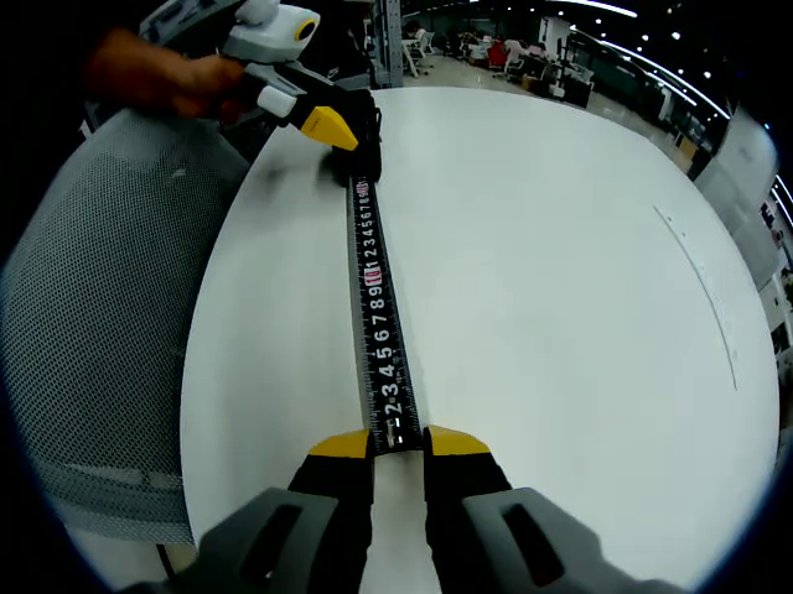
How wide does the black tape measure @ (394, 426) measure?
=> 2.3 cm.
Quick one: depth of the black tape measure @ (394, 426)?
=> 11.3 cm.
